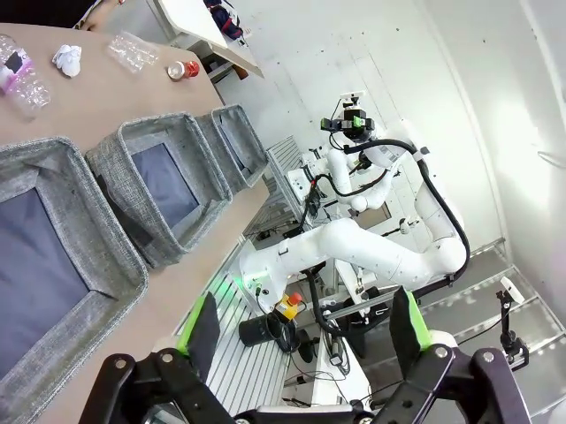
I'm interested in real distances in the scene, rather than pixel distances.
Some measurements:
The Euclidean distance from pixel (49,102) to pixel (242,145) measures 68 cm.
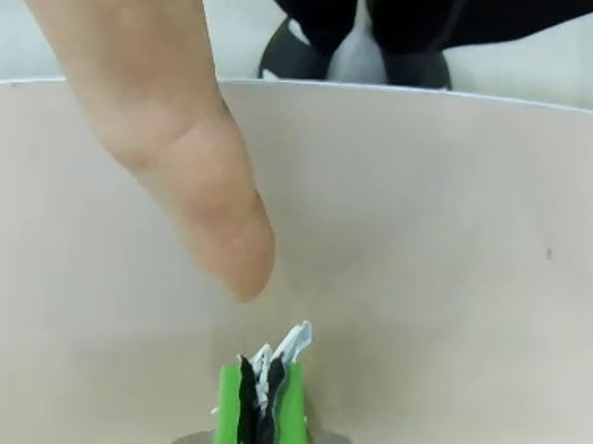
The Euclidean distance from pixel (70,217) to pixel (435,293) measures 11 cm.
